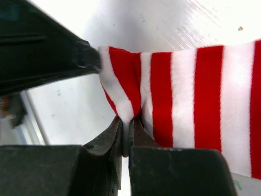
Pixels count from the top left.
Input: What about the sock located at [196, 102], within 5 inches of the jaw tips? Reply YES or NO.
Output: YES
